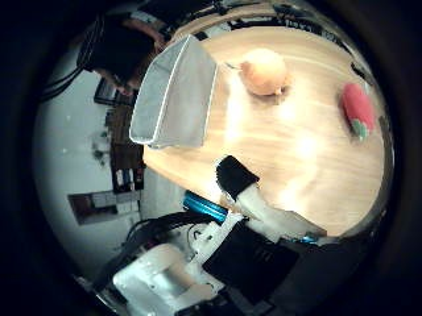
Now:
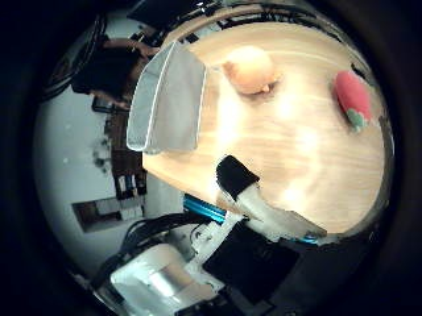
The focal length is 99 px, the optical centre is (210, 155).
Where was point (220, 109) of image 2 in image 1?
[230, 108]
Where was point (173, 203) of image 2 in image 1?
[170, 199]
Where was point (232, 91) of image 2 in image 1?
[243, 91]
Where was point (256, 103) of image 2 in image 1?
[266, 105]
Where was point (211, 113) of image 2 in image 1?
[220, 111]
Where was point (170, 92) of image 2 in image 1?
[181, 87]
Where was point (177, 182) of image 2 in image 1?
[179, 179]
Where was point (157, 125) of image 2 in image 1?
[166, 119]
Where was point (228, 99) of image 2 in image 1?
[238, 98]
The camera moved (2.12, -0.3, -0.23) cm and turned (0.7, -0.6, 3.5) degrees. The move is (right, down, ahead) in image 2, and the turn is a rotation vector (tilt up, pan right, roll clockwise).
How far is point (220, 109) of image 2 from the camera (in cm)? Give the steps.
Same point in image 1: (230, 108)
Lens distortion: small
Corrected for the turn = (230, 108) rotated by (-0.7, 0.6, -3.5) degrees = (228, 108)
Shift in x = 228 − 220 = 8 px, too small to triangulate
Depth ≈ 27.2 cm
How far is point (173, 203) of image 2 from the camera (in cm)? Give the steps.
Same point in image 1: (170, 199)
Lens distortion: too large to triangulate
Depth ≈ 164.7 cm
